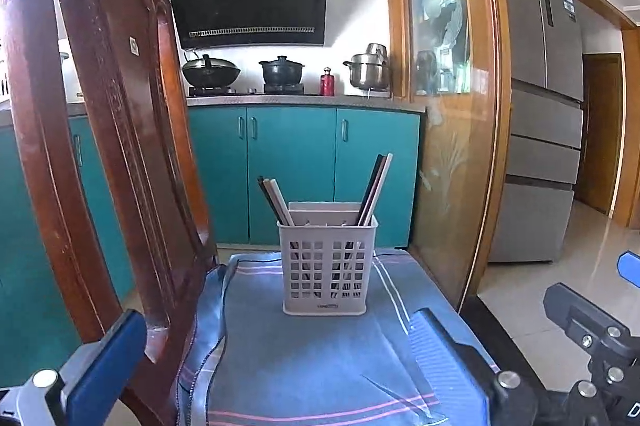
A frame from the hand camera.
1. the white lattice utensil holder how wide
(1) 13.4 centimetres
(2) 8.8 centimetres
1
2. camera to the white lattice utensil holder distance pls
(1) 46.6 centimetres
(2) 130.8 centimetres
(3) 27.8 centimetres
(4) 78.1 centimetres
1
